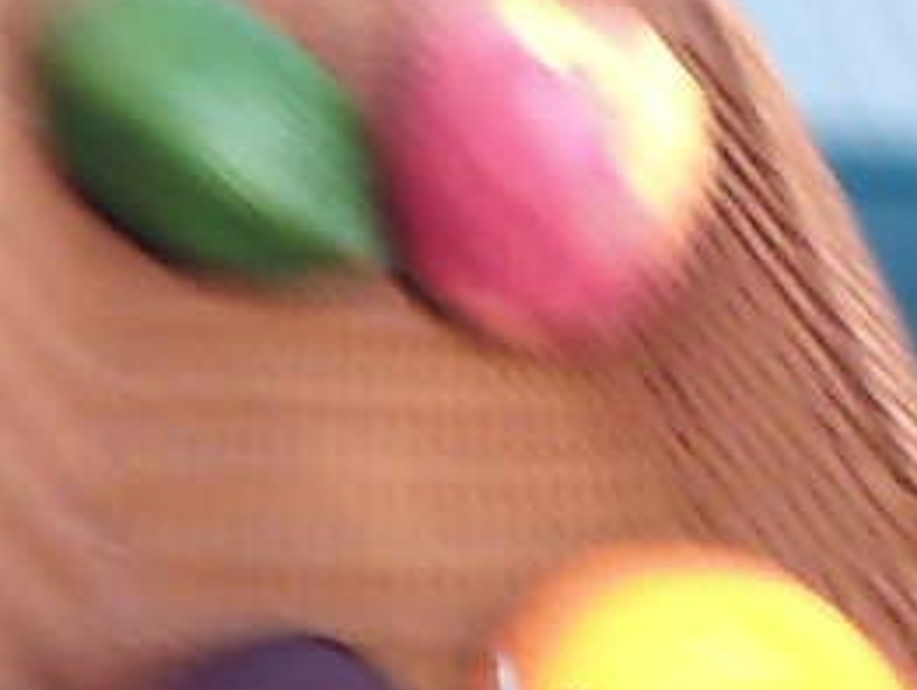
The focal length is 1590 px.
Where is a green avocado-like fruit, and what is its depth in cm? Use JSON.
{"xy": [204, 127], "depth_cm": 33.5}
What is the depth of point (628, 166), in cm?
33.8
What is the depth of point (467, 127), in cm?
33.5
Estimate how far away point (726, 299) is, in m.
0.371
